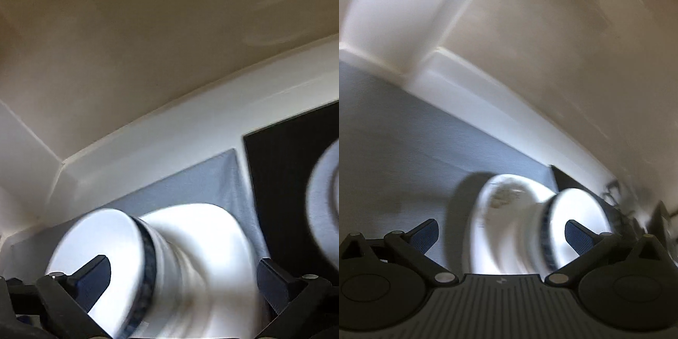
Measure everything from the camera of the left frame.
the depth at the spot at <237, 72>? Approximately 18.2 inches.
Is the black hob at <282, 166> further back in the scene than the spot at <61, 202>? no
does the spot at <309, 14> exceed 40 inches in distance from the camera no
